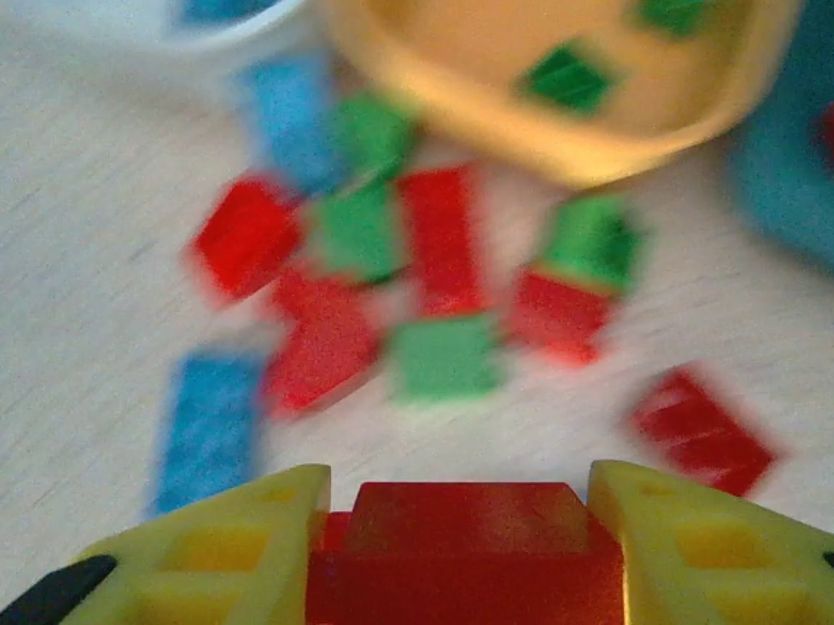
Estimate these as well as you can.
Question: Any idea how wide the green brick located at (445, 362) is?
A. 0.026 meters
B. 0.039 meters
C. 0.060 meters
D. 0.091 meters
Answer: B.

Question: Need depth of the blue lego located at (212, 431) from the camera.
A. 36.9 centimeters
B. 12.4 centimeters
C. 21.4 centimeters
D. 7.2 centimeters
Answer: C.

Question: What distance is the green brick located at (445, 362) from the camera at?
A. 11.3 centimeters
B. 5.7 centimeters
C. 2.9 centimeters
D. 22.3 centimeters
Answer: D.

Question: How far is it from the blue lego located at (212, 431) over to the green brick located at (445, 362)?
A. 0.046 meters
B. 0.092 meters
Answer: B.

